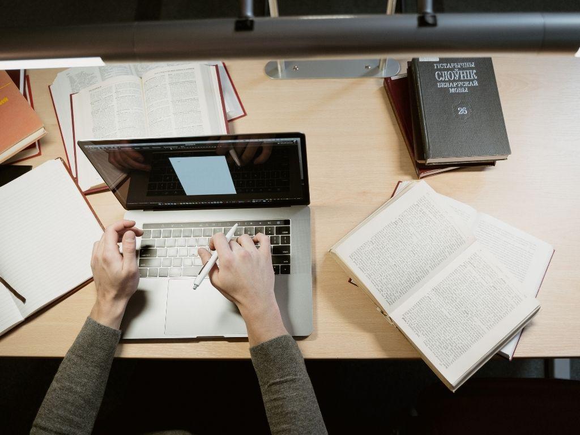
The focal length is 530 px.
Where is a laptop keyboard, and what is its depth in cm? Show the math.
Pixel: (196, 235)
Edges: (139, 251), (289, 235)
Size in pixels = √((289 − 139)² + (251 − 235)²) = 151 px
Physical size ≈ 26.8 cm
Distance from the camera = focal length × physical size ÷ size in pixels = 530 × 26.8 ÷ 151 = 94.1 cm
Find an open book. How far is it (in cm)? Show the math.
Pixel: (434, 282)
Edges: (371, 214), (497, 350)
Size in pixels = √((497 − 371)² + (350 − 214)²) = 185 px
Physical size ≈ 30.3 cm
Distance from the camera = focal length × physical size ÷ size in pixels = 530 × 30.3 ÷ 185 = 86.8 cm
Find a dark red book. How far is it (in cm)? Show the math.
Pixel: (406, 124)
Edges: (385, 78), (443, 171)
Size in pixels = √((443 − 385)² + (171 − 78)²) = 110 px
Physical size ≈ 21.1 cm
Distance from the camera = focal length × physical size ÷ size in pixels = 530 × 21.1 ÷ 110 = 101.7 cm
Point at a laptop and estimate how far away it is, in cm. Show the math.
Pixel: (201, 211)
Edges: (163, 140), (292, 335)
Size in pixels = √((292 − 163)² + (335 − 140)²) = 234 px
Physical size ≈ 40.2 cm
Distance from the camera = focal length × physical size ÷ size in pixels = 530 × 40.2 ÷ 234 = 91.1 cm
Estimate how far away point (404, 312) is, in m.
0.850
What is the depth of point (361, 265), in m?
0.885
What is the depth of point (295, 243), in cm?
93.0
